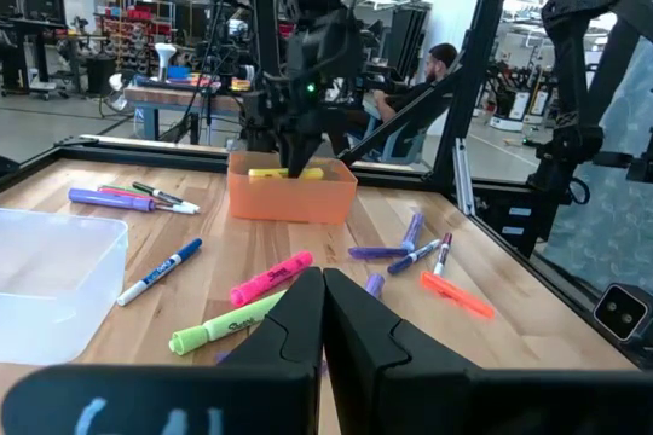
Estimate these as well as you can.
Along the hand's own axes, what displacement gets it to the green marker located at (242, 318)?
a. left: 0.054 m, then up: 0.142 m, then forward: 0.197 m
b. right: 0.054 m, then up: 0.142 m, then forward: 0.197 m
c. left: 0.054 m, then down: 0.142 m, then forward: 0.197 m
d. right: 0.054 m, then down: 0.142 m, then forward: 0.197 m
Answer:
c
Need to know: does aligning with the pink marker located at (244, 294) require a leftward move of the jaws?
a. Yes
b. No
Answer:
a
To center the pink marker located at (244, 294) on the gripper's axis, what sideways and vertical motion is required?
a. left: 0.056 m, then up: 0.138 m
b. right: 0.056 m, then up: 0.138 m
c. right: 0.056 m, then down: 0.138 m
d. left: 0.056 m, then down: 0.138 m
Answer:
d
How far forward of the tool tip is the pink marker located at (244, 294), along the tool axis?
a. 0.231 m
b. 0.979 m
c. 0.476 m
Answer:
a
